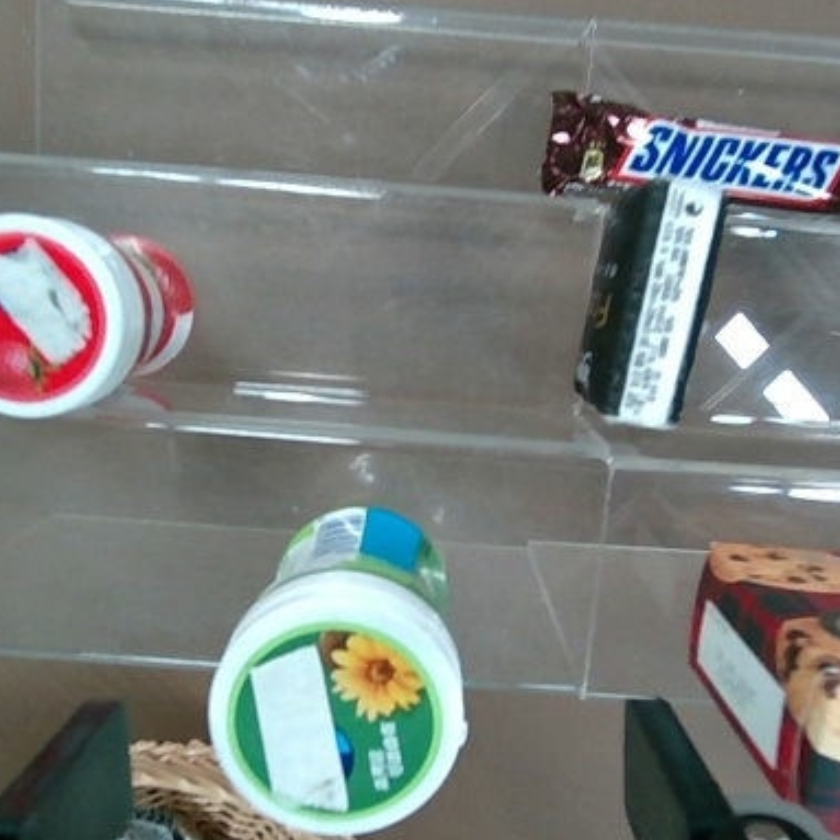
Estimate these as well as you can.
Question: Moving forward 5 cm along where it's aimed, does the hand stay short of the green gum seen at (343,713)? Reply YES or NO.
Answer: NO

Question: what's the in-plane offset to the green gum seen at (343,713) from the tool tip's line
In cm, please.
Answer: left by 0.9, then down by 1.1

